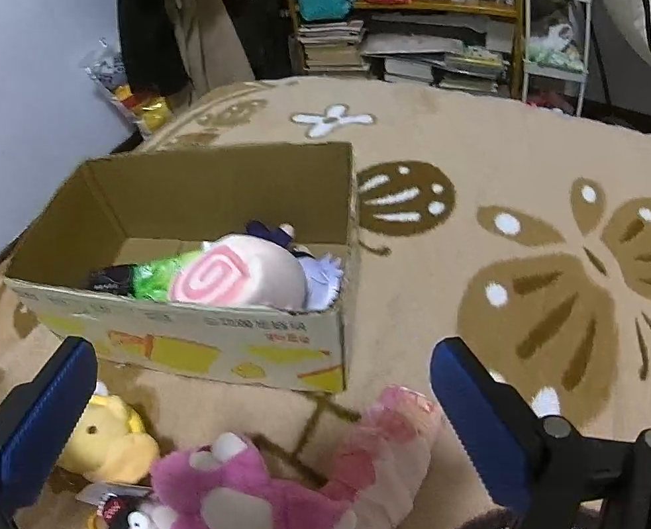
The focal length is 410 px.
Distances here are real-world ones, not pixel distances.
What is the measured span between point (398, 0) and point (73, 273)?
42.72 inches

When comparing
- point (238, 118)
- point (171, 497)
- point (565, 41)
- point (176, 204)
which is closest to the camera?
point (171, 497)

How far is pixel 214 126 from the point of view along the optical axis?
0.57 m

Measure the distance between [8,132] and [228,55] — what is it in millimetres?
720

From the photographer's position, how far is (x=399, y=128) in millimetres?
488

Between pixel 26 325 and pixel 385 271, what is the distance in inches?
14.44

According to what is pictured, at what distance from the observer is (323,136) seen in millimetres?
488

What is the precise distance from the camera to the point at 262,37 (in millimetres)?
1157

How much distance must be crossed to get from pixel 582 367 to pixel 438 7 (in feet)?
3.46

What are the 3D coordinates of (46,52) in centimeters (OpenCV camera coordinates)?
(-82.4, -63.0, 89.1)

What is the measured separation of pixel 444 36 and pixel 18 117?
4.293 feet

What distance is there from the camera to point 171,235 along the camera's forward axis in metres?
0.38

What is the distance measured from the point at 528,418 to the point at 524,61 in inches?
45.57

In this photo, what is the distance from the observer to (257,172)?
1.024 ft

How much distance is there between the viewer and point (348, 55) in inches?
43.91

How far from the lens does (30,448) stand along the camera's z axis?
60mm

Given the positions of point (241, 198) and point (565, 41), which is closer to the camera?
point (241, 198)

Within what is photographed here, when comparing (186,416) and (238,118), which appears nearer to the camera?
(186,416)

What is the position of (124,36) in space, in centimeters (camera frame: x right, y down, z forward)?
(-56.9, -66.1, 94.8)

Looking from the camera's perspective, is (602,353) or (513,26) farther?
(513,26)

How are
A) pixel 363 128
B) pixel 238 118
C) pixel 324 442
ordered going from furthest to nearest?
1. pixel 238 118
2. pixel 363 128
3. pixel 324 442

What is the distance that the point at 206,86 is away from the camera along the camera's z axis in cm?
117.6

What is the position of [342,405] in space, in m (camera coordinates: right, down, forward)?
(0.014, 0.098, 0.274)
